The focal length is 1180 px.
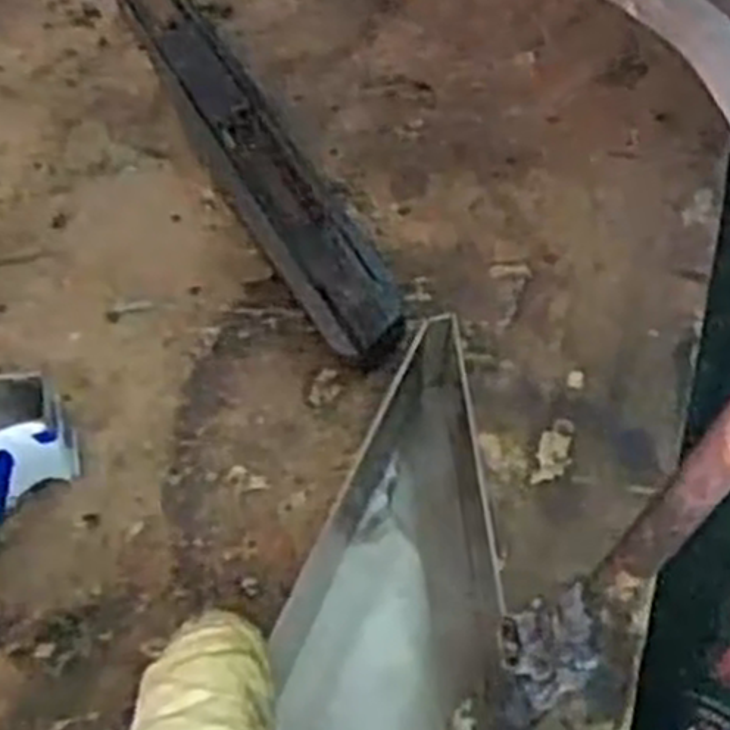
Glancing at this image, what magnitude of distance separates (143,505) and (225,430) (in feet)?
0.070

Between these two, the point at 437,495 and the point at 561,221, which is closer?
the point at 437,495

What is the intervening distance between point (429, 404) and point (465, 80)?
0.304 feet

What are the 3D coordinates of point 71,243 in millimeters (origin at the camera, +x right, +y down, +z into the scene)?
(-63, -27, 261)

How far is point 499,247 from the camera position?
0.847 feet

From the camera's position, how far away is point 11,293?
0.255 m

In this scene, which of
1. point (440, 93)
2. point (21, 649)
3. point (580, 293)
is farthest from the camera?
point (440, 93)

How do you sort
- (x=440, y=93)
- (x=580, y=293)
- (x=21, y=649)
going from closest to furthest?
(x=21, y=649) < (x=580, y=293) < (x=440, y=93)

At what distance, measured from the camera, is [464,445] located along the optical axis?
0.233 m

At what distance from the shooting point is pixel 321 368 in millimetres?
244

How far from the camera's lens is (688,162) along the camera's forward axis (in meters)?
0.270

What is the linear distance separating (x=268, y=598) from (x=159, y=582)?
0.067 ft

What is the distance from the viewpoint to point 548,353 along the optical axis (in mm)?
244

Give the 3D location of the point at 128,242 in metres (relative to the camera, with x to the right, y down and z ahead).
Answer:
(-0.051, -0.027, 0.261)

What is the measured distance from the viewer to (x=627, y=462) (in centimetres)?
23.1

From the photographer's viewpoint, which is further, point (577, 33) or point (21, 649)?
point (577, 33)

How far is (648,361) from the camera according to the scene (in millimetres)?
243

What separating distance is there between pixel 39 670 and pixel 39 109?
132 millimetres

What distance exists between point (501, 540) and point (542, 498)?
1.2 cm

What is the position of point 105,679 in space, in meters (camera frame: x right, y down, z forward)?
(-0.045, 0.054, 0.213)

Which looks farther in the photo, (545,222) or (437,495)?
(545,222)

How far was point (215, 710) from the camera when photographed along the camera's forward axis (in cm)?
15.9

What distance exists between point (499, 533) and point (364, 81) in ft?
0.394
